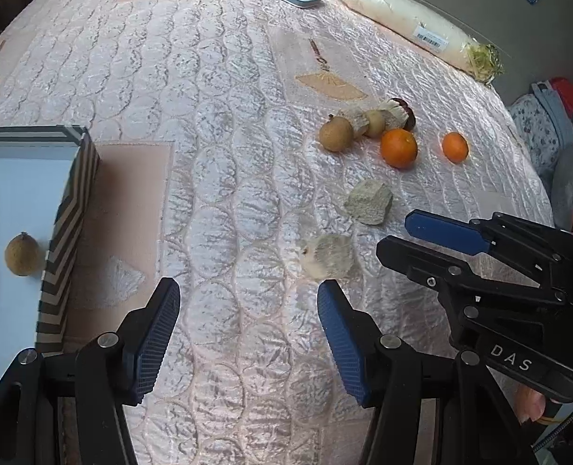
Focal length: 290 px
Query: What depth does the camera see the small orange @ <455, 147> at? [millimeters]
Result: Approximately 256 millimeters.
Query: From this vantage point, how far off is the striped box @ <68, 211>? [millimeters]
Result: Approximately 120 millimeters.
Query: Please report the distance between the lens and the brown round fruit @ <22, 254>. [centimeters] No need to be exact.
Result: Approximately 11 centimeters.
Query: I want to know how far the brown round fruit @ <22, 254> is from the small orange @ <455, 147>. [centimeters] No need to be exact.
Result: Approximately 37 centimeters.
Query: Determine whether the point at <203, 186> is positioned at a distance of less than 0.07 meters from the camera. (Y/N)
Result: N.
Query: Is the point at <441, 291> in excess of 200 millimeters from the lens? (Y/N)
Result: N.
